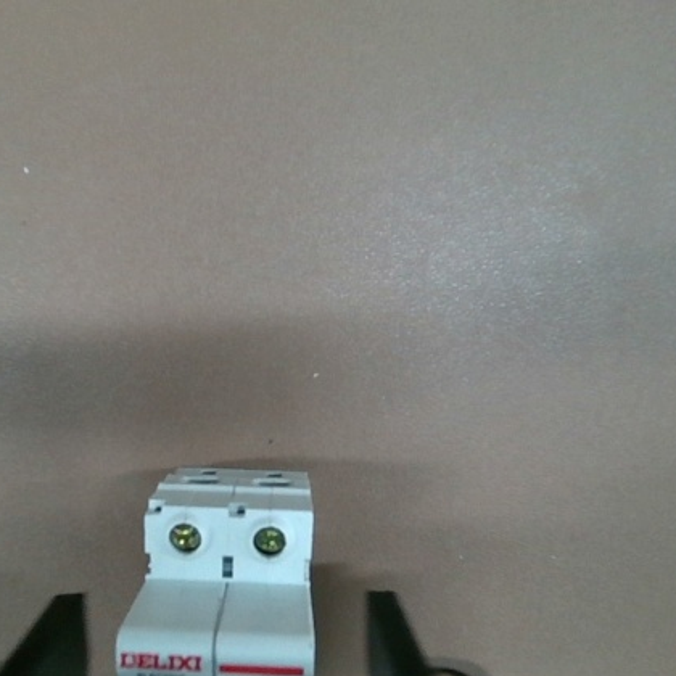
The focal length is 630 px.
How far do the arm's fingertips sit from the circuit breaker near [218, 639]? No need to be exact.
That's about 5 centimeters.
